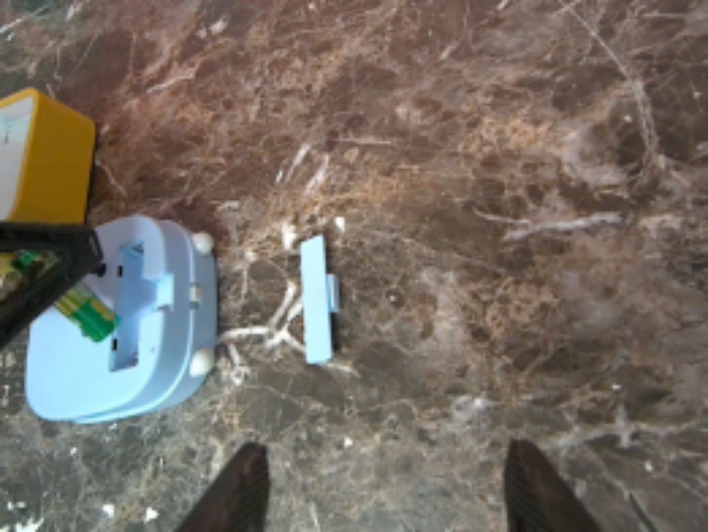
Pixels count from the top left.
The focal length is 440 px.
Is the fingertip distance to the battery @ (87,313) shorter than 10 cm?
Nope.
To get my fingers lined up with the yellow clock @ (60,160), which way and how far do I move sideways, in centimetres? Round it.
22 left
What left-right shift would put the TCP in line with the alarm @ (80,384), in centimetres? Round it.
14 left
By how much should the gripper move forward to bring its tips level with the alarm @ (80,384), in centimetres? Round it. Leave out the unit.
9
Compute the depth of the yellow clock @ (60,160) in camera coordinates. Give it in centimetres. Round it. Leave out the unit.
29
